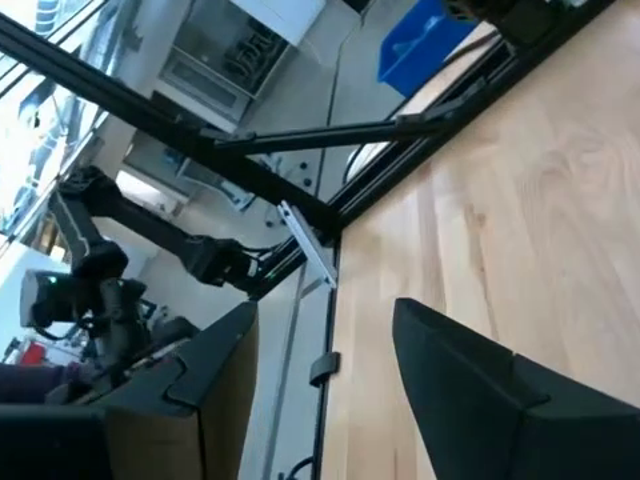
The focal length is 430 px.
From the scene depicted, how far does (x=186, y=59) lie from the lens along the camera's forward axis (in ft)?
15.946

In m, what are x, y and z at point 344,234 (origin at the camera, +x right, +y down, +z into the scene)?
(0.037, -0.009, 0.676)

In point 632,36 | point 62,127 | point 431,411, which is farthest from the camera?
point 62,127

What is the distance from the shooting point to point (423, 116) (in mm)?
542

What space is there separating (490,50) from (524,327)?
1.141 feet

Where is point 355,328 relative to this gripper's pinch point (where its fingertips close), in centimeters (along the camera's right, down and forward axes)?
(4.1, 8.8, 41.7)

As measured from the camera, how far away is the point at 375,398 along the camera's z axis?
0.438 meters

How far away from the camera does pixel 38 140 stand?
14.096 feet

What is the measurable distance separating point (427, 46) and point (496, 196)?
5.663 feet

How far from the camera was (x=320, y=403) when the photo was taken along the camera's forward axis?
1.685 ft

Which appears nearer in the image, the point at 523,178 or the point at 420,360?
the point at 420,360

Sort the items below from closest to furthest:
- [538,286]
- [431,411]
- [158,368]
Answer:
[158,368] < [431,411] < [538,286]

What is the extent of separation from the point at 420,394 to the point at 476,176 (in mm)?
419

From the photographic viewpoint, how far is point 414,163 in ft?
1.898

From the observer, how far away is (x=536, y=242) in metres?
0.367

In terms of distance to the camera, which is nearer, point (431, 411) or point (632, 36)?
point (431, 411)

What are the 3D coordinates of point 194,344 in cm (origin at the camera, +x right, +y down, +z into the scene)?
(-2.3, 1.9, 7.5)

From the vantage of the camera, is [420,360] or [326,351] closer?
[420,360]

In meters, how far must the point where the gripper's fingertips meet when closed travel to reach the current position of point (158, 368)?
0.051

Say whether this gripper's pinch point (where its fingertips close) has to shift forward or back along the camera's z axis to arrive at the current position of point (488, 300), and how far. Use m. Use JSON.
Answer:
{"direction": "forward", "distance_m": 0.270}

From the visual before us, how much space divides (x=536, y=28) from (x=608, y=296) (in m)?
0.299

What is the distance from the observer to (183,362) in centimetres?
6.9

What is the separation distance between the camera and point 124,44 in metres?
4.647

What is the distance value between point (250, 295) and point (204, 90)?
4728 mm

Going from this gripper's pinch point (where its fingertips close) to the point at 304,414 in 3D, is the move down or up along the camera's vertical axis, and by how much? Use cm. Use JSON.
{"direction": "down", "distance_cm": 19.6}

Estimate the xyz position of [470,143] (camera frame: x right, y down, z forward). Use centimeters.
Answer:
(17.1, -11.1, 51.0)

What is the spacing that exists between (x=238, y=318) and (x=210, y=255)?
28.02 inches
